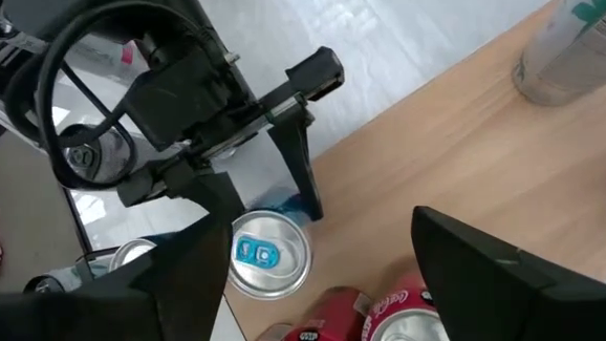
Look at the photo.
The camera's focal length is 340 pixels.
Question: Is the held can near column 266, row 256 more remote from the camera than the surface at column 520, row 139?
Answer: no

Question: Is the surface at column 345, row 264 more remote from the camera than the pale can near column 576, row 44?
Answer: yes

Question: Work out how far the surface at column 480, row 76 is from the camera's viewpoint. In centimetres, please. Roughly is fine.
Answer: about 29 cm

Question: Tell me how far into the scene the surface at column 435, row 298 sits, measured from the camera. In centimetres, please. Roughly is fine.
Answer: about 9 cm

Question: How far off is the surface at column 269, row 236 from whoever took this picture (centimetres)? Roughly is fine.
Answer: about 19 cm

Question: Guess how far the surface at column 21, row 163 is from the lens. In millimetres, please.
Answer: about 538 mm

